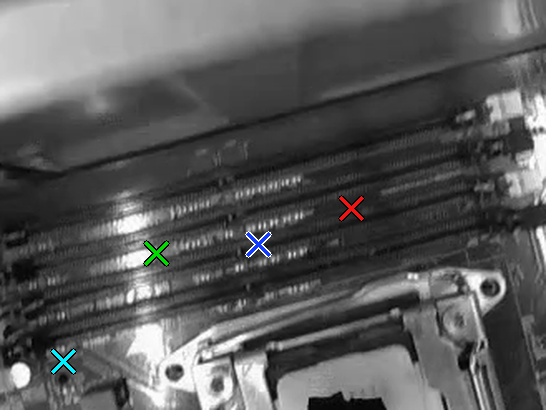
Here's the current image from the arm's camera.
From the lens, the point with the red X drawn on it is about 7.5 inches away.
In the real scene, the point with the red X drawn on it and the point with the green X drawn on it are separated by 2.3 inches, point to point.
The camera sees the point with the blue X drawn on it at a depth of 7.5 inches.
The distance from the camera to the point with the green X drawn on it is 7.6 inches.
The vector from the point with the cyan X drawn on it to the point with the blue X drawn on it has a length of 2.6 inches.
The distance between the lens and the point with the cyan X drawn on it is 7.8 inches.
